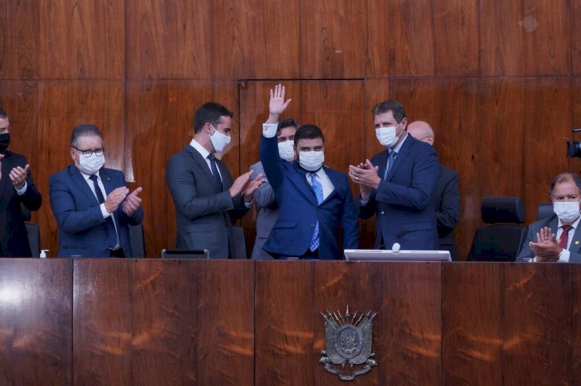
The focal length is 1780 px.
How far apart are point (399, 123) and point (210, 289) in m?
2.05

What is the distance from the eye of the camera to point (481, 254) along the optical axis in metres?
9.40

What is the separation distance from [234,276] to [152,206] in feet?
13.3

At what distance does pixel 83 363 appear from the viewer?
24.9 ft

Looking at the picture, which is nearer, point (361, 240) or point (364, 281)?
point (364, 281)

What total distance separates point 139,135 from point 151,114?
157 millimetres

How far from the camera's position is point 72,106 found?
458 inches

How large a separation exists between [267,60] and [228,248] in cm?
252

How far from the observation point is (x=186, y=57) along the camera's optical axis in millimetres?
11573

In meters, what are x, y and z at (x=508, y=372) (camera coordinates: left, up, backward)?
(-0.87, -0.72, -7.14)

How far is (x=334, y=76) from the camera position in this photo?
1145 centimetres

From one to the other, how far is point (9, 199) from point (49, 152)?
226 cm

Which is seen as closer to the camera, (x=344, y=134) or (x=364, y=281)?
(x=364, y=281)

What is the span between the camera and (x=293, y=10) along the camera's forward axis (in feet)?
37.7

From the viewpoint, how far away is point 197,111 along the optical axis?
378 inches

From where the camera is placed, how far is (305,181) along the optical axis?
367 inches

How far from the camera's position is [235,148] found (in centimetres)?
1147

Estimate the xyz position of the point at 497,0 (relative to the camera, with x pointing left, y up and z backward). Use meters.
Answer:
(-1.32, 1.23, -11.35)

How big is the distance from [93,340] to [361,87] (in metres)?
4.26

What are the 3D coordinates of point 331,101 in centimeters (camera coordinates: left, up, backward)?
(-26, 59, -1146)

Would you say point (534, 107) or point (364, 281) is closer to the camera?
point (364, 281)
